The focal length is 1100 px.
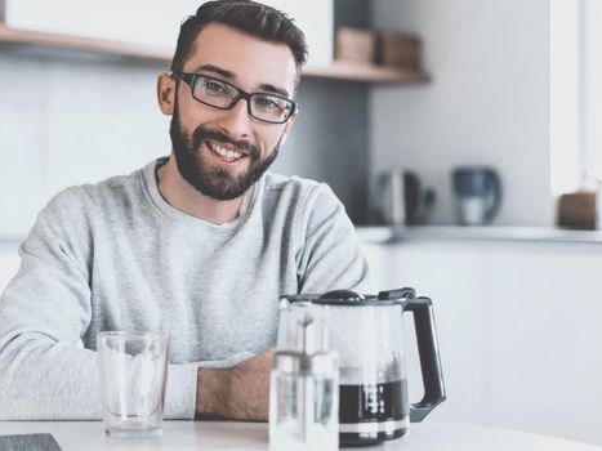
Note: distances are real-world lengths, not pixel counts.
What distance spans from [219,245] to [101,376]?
621mm

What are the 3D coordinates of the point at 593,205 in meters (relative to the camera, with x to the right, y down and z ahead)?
(0.95, -0.06, 3.63)

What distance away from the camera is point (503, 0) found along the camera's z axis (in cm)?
407

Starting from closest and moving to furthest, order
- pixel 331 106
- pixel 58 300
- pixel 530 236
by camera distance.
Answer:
pixel 58 300 → pixel 530 236 → pixel 331 106

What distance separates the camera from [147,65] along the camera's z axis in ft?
12.2

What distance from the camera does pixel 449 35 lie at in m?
4.23

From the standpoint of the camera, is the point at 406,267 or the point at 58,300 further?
the point at 406,267

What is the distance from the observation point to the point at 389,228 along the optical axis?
12.7 ft

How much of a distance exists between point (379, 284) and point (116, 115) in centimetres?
105

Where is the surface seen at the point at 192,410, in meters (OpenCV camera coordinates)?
(-0.14, 0.23, 1.37)

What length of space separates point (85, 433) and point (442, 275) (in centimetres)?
248

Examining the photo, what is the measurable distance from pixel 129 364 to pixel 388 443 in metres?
0.30

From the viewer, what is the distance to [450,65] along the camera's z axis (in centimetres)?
423

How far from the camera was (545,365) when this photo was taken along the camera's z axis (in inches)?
132

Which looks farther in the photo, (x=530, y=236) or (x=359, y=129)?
(x=359, y=129)

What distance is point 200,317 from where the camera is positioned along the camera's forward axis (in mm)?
1775

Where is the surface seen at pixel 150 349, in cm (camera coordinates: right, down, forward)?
(-17, 14, 122)

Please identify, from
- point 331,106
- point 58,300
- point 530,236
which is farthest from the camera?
point 331,106

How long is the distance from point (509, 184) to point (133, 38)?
1540 mm

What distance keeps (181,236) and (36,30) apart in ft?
4.75

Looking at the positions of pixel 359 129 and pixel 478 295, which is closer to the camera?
pixel 478 295

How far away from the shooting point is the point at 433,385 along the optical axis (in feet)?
4.26

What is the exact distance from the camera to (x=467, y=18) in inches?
164
